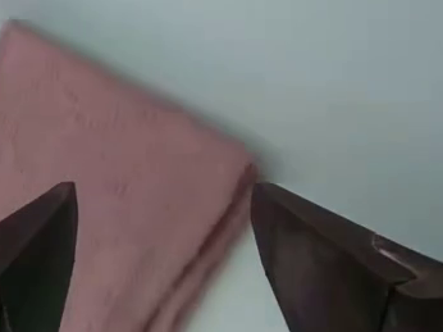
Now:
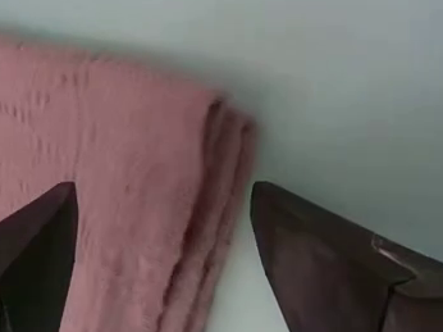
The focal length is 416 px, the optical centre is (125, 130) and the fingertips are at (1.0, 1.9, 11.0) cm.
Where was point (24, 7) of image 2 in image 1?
[117, 52]
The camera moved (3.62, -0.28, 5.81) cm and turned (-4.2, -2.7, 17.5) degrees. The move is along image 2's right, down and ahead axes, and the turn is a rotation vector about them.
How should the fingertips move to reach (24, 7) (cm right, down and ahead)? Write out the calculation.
In image 1: (117, 52)
Lens distortion: small
With the camera's turn undone = (117, 52) rotated by (4.2, 2.7, -17.5) degrees = (108, 24)
Shift in x = 108 - 24 = 84 px
Pixels from centre = 108 - 125 = -17 px
Depth = (focal length * move right - pixels from centre * move ahead) / shift = (416 * 3.62 - (-17) * 5.81) / 84 = (1505.92 - (-98.77)) / 84 = 1604.69 / 84 = 19.1 cm
Right of the camera = (x - centre x) * depth / focal length = (24 - 125) * 19.1 / 416 = -4.6 cm
Down from the camera = (y - centre y) * depth / focal length = (7 - 130) * 19.1 / 416 = -5.6 cm
From the fingertips = (right, down, depth) - fingertips = (-4.6, -5.6, 19.1) - (1.0, 1.9, 11.0) = (-5.6, -7.5, 8.1) cm
Between the fingers? no
